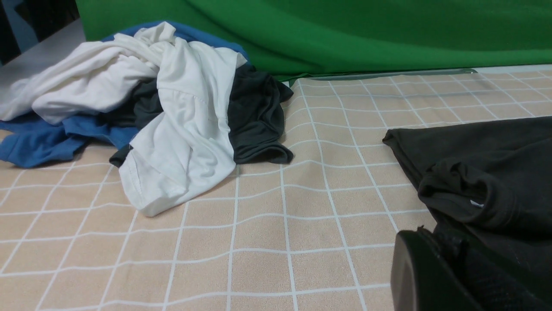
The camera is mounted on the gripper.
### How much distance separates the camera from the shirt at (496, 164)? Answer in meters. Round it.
0.35 meters

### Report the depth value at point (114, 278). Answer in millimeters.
307 millimeters

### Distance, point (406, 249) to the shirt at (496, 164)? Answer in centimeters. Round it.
30 centimeters

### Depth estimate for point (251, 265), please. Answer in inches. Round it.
12 inches

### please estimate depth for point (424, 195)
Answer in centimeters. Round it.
35 centimeters

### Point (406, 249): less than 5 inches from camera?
Yes

